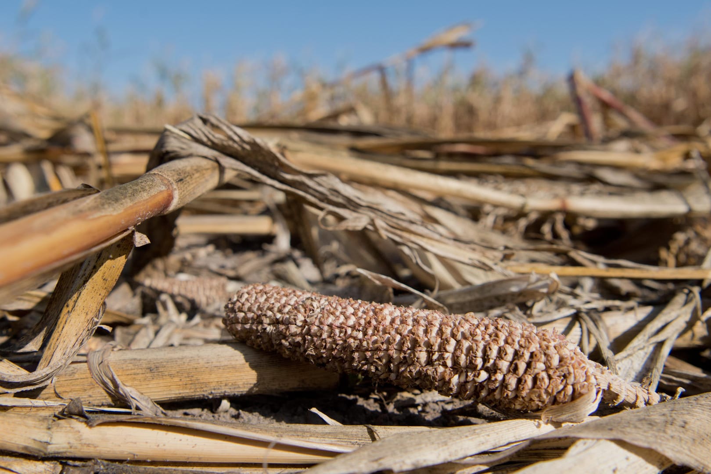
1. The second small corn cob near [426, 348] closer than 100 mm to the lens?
no
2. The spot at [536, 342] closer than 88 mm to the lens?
no
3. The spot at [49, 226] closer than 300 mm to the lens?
yes
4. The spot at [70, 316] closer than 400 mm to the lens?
yes
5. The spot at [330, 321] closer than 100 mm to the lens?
no
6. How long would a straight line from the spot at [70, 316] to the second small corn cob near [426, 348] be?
135 mm
